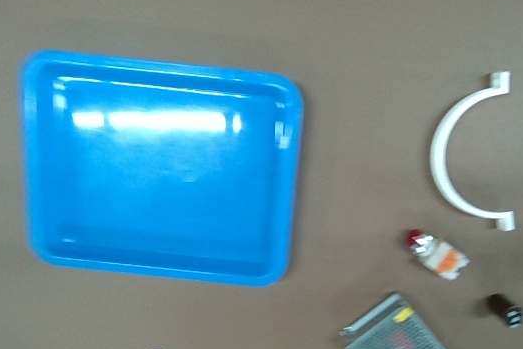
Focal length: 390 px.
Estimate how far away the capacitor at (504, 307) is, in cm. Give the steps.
Physical size ≈ 5.3 cm
Opposite edges: (490, 295), (521, 323)
Apparent size = sqrt((521 - 490)^2 + (323 - 295)^2) = 42 px
Distance from the camera = focal length * physical size / apparent size = 390 * 5.3 / 42 = 49.2 cm
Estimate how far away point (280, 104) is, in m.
0.484
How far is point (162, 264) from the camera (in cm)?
50.7
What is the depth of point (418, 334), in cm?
51.2
